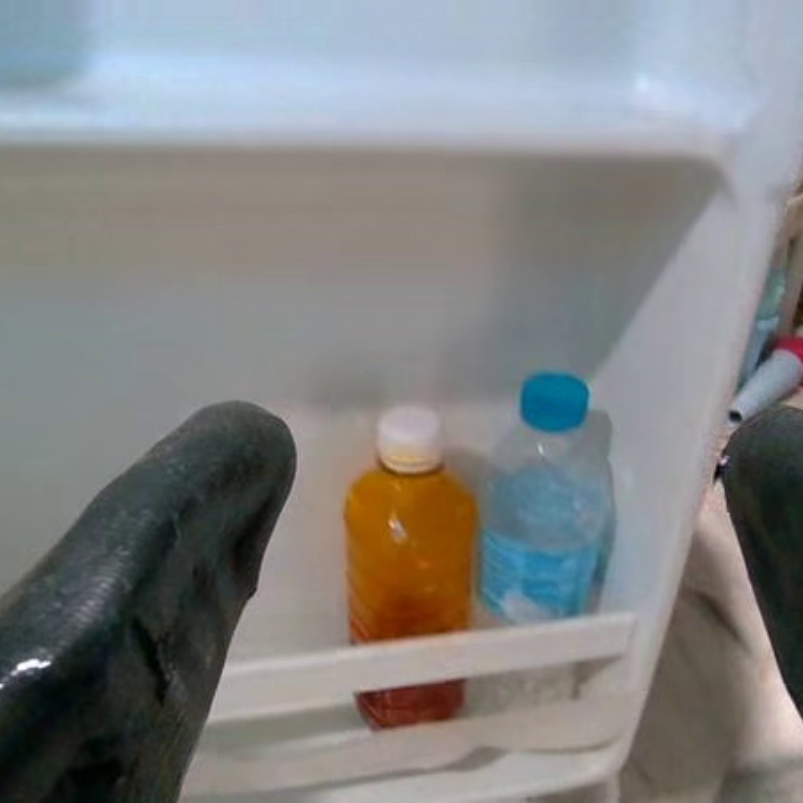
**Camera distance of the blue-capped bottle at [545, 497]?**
12.8 inches

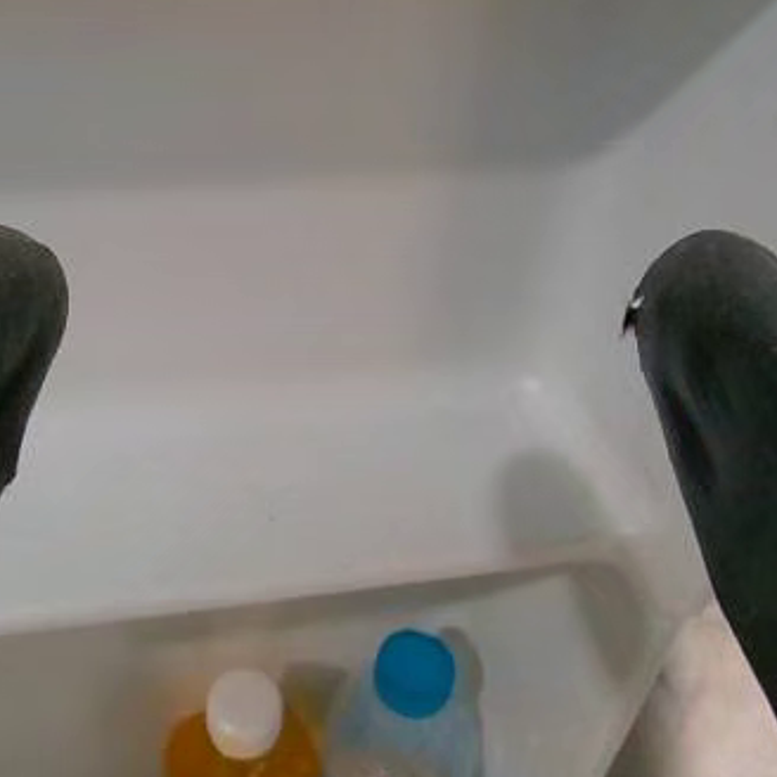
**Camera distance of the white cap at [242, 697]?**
14.3 inches

